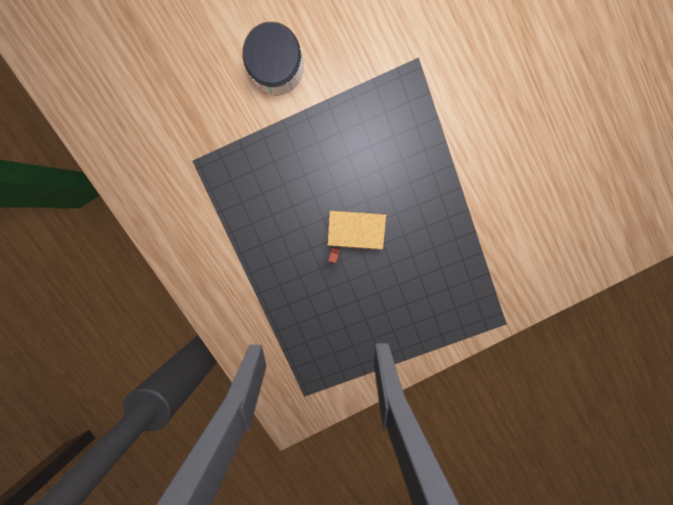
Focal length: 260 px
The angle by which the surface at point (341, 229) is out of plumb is 90 deg.
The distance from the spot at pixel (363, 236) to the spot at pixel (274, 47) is 30 centimetres.
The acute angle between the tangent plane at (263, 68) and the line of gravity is 90 deg.
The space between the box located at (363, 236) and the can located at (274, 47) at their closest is 19 centimetres.
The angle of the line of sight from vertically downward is 9 deg.
